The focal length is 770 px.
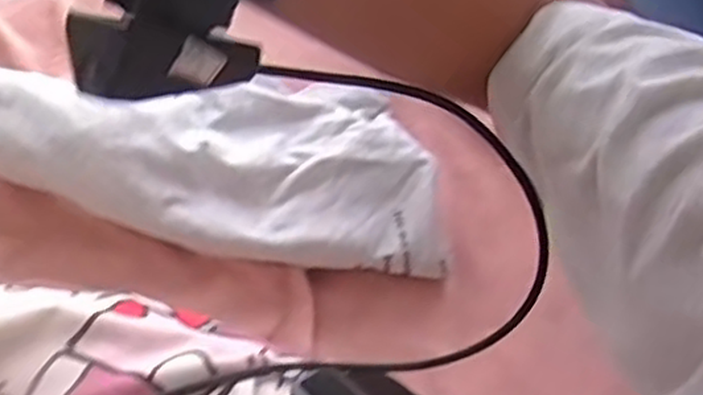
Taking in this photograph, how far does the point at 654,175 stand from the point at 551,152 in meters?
0.057

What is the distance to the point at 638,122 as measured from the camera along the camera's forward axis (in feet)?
0.933

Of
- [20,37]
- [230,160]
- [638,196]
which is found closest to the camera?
[638,196]

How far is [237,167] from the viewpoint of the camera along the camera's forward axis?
556mm

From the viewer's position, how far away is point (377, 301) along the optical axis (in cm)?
56.0

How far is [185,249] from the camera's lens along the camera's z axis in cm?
54.6

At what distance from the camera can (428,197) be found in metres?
0.571

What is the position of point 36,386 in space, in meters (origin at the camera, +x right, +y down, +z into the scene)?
(-0.157, 0.094, 0.386)

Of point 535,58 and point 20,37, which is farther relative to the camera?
point 20,37

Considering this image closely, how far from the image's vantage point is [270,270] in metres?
0.554

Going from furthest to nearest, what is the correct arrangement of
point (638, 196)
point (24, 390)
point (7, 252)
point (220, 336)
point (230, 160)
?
point (230, 160) → point (7, 252) → point (220, 336) → point (24, 390) → point (638, 196)

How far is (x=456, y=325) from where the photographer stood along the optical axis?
568 mm

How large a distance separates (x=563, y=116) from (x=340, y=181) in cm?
26.8

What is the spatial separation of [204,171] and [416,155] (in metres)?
0.158

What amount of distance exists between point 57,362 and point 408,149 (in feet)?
0.968

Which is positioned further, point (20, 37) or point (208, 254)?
point (20, 37)

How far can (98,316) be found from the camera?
414mm

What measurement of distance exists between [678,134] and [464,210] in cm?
34.4

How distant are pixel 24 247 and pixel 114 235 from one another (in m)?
0.057

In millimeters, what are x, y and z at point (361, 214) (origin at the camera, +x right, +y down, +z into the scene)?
(7, 12, 561)

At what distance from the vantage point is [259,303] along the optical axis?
546 millimetres

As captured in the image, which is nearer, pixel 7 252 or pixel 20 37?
pixel 7 252

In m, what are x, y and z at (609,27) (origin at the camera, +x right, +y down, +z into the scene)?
(0.110, -0.072, 0.328)
